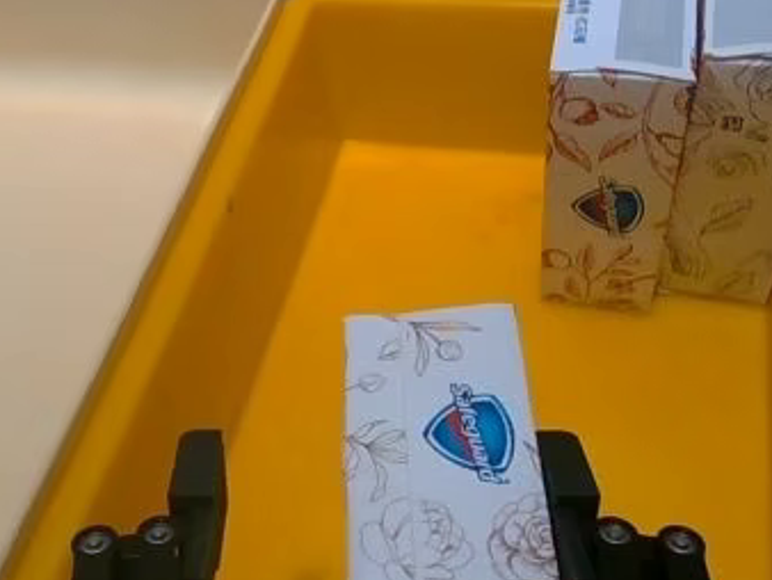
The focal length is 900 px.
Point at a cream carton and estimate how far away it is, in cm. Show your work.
Pixel: (441, 469)
Edge pixels: (345, 490), (539, 481)
Apparent size = sqrt((539 - 345)**2 + (490 - 481)**2) = 194 px
Actual size ~ 3.3 cm
Depth = focal length * actual size / apparent size = 900 * 3.3 / 194 = 15.3 cm
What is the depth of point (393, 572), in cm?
14.8
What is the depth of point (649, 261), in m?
0.27
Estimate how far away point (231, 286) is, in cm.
27.0
